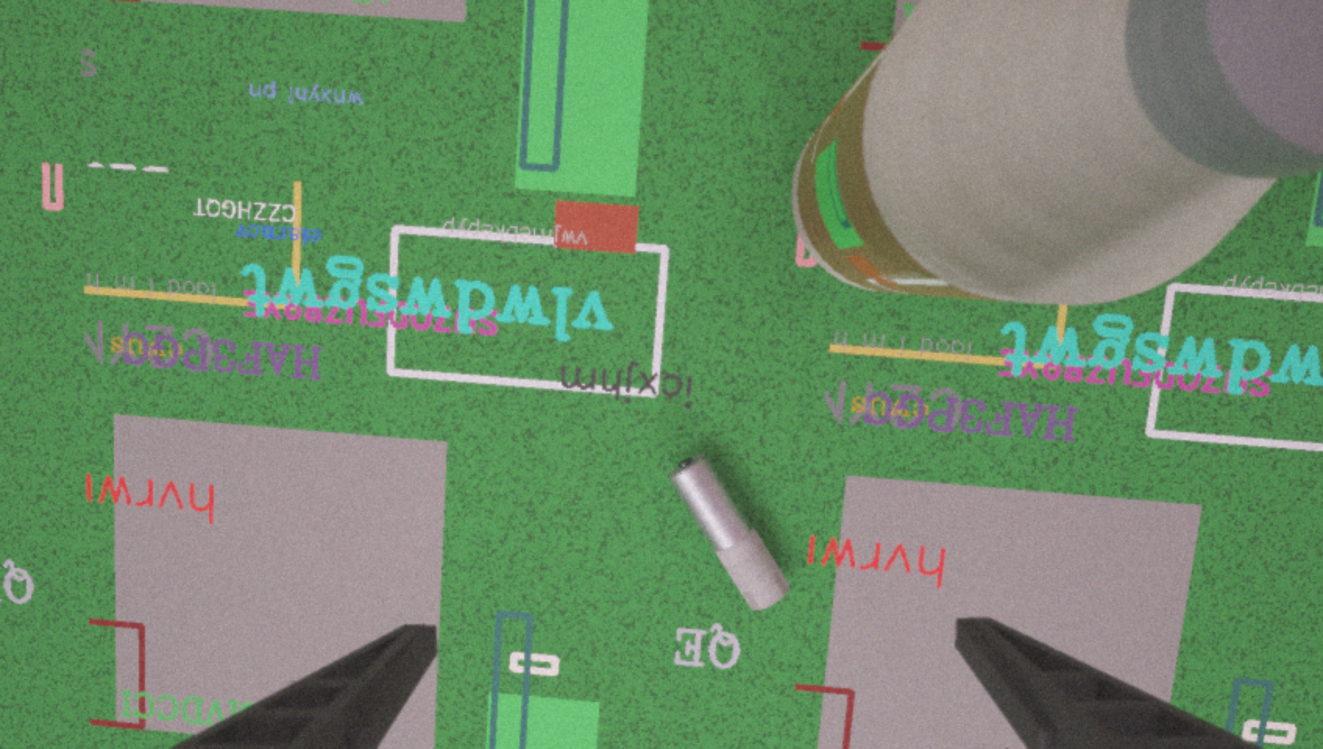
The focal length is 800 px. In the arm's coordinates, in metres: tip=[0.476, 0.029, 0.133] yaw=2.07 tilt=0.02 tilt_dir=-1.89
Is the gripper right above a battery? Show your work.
Battery: at (729, 531)
Where the gripper would land: (694, 483)
Offset right in the picture ≈ 0.010 m
Offset up in the picture ≈ -0.015 m
Picture right, in the arm's axes = (cos(yaw), sin(yaw)) = (cos(2.07), sin(2.07)) = (-0.479, 0.878)
Picture up, in the arm's axes = (-sin(yaw), cos(yaw)) = (-0.878, -0.479)
Move = offset right * picture right + offset up * picture up = 0.010 * (-0.479, 0.878) + (-0.015) * (-0.878, -0.479) = (0.008, 0.016) m
Target = tip + move = (0.476, 0.029) + (0.008, 0.016) = (0.484, 0.045) m
Distance to move = sqrt(0.008^2 + 0.016^2) = 0.018 m
Lined up (within 0.02 m)? 0.018 < 0.02, so yes
